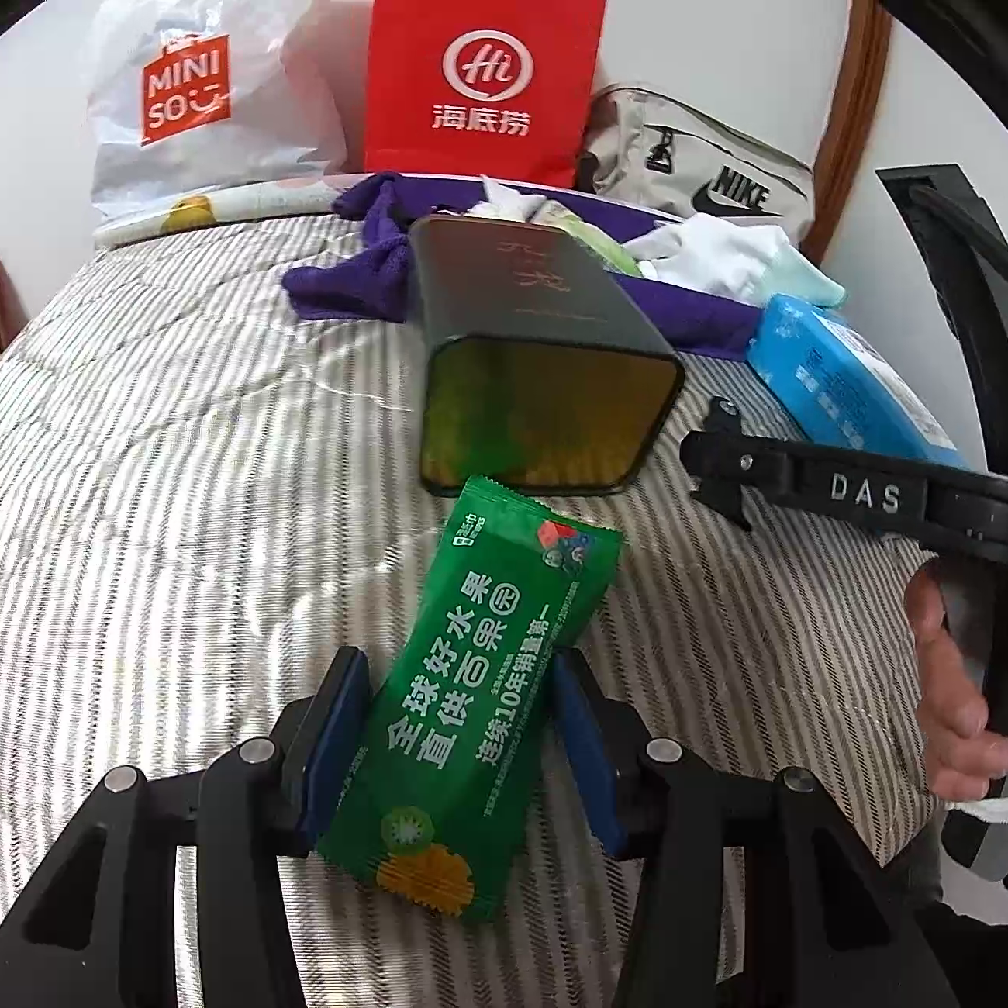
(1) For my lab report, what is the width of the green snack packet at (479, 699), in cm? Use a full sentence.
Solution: Width-wise, the green snack packet at (479, 699) comes in at 4.2 cm.
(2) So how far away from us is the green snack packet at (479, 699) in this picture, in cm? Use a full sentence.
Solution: The green snack packet at (479, 699) lies at roughly 11.8 cm from the camera.
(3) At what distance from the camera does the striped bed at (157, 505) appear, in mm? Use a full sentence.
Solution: The camera is separated from the striped bed at (157, 505) by 148 mm.
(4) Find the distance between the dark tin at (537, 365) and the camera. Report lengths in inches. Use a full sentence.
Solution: Along the camera's viewing axis, the dark tin at (537, 365) is 4.8 in out.
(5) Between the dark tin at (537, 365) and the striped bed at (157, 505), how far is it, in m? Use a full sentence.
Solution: The straight-line distance between the striped bed at (157, 505) and the dark tin at (537, 365) is 0.137 m.
